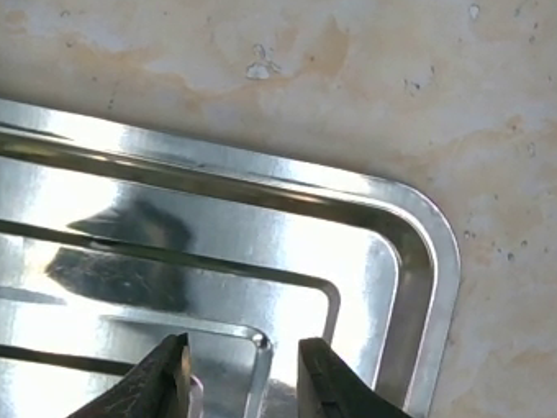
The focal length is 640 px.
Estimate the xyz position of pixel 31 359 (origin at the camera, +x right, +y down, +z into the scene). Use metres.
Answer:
(-0.088, 0.054, 0.222)

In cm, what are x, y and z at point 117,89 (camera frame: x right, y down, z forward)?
(-5.5, -4.1, 22.3)

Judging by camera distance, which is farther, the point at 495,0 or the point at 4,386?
the point at 495,0

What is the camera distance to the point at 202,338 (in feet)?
0.764

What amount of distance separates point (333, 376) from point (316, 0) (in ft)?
0.516

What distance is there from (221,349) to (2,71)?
0.403ft

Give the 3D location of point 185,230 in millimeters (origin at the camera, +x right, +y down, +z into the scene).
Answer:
(-33, 8, 229)

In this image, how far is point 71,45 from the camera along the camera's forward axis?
0.219 meters

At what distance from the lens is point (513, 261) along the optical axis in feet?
0.835

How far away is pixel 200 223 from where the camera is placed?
230 millimetres

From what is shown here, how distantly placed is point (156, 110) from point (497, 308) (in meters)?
0.152

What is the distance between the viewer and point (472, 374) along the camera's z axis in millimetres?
255

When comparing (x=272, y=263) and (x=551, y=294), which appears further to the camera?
(x=551, y=294)

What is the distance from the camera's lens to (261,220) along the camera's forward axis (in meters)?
0.234

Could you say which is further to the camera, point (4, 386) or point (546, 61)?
point (546, 61)

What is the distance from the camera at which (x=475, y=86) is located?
0.810 feet

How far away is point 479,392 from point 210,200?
0.133 m

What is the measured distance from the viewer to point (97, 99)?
222 millimetres

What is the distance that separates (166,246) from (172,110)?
0.048 m

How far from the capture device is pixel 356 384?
0.112 m

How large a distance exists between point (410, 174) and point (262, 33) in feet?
0.244
